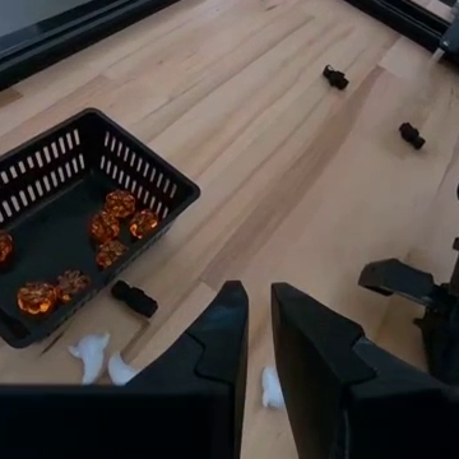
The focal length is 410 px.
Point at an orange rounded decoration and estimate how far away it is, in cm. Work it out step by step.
Location: (38, 292)
Endpoints: (17, 298), (56, 298)
Size in the image = 56 - 17 = 39 px
Actual size ≈ 2.5 cm
Distance = focal length * actual size / size in the image = 410 * 2.5 / 39 = 26.3 cm
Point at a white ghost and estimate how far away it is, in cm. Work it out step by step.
Location: (89, 349)
Endpoints: (86, 335), (100, 371)
Size in the image = sqrt((100 - 86)^2 + (371 - 335)^2) = 39 px
Actual size ≈ 2.5 cm
Distance = focal length * actual size / size in the image = 410 * 2.5 / 39 = 26.3 cm
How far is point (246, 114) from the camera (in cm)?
44.1
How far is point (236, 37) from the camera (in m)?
0.52
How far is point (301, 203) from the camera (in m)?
0.39
